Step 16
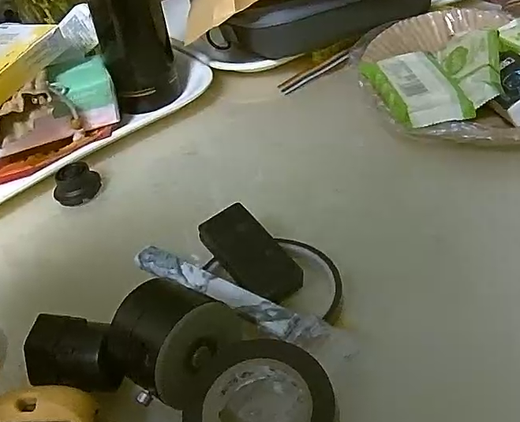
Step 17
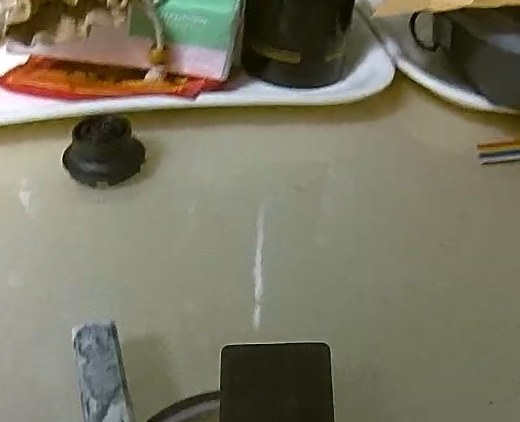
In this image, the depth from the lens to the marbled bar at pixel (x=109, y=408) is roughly 6.6 in.
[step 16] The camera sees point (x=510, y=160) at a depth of 16.4 in.
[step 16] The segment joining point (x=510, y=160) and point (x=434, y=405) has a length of 8.8 in.
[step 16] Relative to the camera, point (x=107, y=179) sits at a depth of 19.0 in.
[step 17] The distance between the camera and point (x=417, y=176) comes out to 11.8 in.
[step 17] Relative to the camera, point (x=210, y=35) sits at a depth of 12.3 in.
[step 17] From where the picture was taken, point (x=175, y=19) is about 12.1 in away.
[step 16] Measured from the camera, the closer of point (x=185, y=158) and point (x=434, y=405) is point (x=434, y=405).
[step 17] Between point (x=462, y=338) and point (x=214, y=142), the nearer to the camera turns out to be point (x=462, y=338).
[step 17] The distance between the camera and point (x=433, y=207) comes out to 11.1 in.
